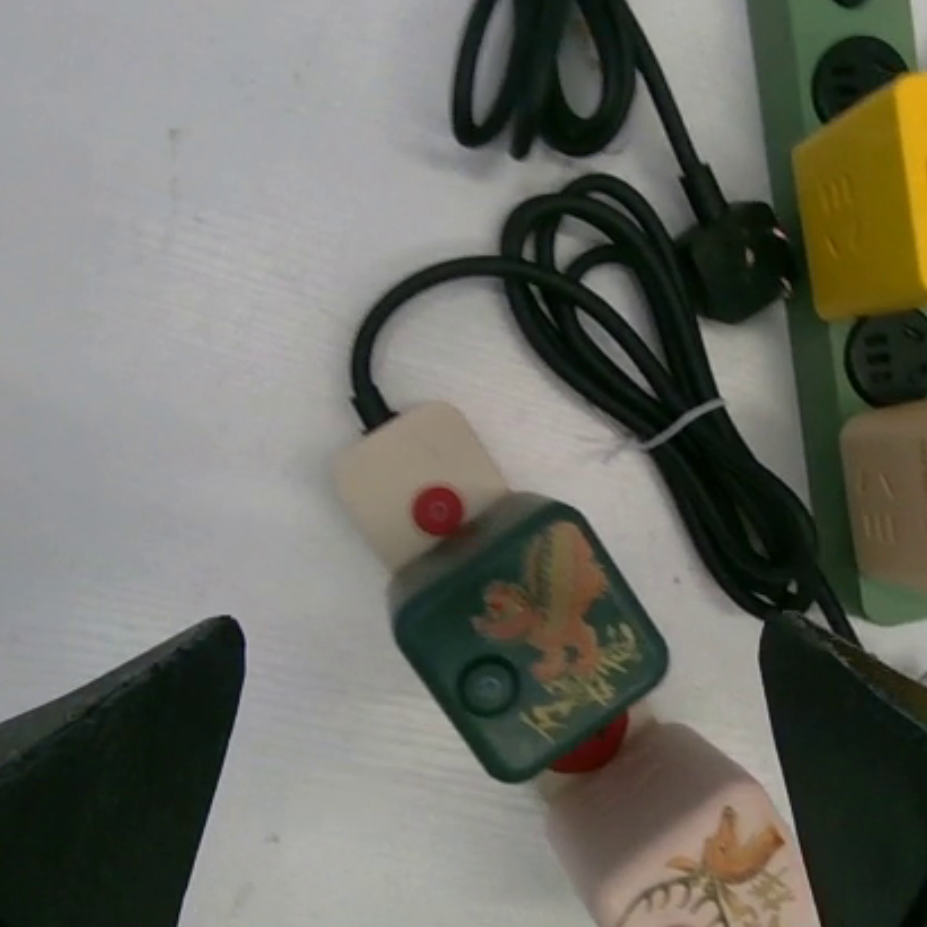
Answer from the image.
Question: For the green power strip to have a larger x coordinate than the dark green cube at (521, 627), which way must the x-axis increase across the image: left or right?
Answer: right

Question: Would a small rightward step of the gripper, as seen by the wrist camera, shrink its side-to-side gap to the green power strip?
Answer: yes

